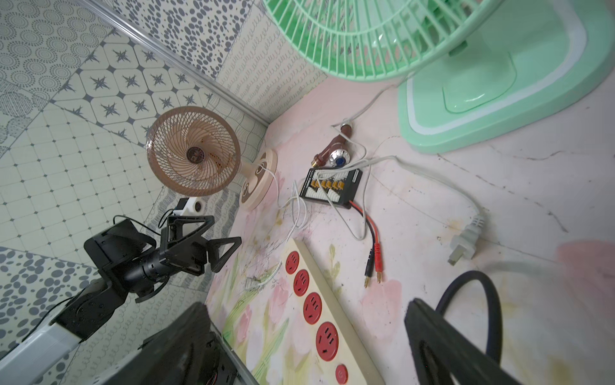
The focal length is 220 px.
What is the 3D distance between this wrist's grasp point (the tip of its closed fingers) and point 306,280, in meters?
0.25

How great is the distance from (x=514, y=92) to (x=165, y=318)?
3.110 feet

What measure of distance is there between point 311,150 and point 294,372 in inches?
16.42

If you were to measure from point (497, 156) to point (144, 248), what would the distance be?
0.55 metres

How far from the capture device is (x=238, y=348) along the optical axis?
458 mm

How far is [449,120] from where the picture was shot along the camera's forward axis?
0.26 meters

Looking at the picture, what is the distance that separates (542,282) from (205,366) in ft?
1.88

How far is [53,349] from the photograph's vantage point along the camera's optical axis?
13.21 inches

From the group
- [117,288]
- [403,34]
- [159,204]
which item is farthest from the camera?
[159,204]

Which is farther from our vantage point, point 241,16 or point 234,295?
point 241,16

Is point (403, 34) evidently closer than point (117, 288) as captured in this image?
Yes

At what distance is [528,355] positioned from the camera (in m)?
0.16

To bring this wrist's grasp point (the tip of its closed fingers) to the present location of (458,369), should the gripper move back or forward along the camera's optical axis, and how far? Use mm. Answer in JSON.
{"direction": "back", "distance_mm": 31}

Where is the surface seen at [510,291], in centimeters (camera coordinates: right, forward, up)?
(17.0, 17.7, -7.9)

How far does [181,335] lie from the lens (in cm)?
7.6

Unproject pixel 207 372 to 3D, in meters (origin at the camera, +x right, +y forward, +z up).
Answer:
(-0.207, 0.459, -0.366)

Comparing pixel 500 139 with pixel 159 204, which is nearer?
pixel 500 139

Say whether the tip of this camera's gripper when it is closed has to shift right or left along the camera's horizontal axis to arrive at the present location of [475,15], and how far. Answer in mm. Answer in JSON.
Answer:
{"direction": "right", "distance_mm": 105}

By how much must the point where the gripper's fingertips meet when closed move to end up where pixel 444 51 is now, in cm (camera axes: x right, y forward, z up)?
(10.2, 6.1, 14.3)

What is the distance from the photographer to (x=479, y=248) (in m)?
0.20

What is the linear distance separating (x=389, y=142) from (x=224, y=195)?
68.9 cm

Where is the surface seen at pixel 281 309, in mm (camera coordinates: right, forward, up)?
(-43, 398, -209)

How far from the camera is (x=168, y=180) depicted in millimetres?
596

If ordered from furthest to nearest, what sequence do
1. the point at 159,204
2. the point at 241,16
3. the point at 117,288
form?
1. the point at 159,204
2. the point at 241,16
3. the point at 117,288

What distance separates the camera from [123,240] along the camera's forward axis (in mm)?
375

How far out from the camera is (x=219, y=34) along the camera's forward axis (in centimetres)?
67.4

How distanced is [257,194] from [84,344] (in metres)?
0.59
